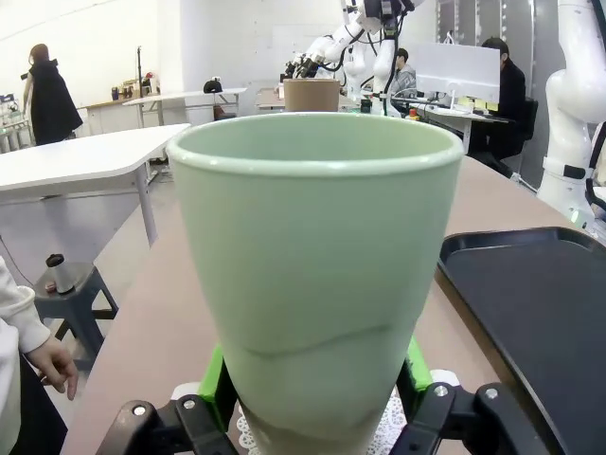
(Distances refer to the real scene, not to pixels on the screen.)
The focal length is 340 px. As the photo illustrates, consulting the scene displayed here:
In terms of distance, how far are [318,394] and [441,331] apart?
187mm

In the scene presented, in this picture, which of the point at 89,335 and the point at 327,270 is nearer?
the point at 327,270

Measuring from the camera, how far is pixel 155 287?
0.288 meters

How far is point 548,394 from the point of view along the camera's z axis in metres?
0.166

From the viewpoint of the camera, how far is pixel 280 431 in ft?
0.326

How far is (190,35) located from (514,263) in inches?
158.73

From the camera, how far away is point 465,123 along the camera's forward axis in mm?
2015

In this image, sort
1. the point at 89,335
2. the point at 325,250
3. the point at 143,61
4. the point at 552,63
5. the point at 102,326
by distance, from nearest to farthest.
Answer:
the point at 325,250, the point at 89,335, the point at 102,326, the point at 552,63, the point at 143,61

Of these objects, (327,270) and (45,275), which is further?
(45,275)

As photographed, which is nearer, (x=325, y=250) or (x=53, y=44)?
(x=325, y=250)

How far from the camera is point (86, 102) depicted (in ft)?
14.019

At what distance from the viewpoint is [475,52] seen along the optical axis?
1.739 metres

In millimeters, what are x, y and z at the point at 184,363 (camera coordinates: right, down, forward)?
(-79, 90, 212)

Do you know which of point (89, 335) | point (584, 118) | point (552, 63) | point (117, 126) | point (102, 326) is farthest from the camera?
point (117, 126)

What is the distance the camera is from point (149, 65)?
13.760ft

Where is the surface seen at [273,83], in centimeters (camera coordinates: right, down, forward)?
(-42.1, -223.9, 488.3)

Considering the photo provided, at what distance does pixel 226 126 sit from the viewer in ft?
0.330

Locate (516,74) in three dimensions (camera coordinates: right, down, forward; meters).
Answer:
(1.691, -1.229, 2.113)

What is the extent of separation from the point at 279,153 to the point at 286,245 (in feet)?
0.193

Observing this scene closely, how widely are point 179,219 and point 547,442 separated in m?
0.431

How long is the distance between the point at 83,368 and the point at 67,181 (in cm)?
82.9

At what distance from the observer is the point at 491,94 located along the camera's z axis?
1820mm

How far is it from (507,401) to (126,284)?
6.296 ft
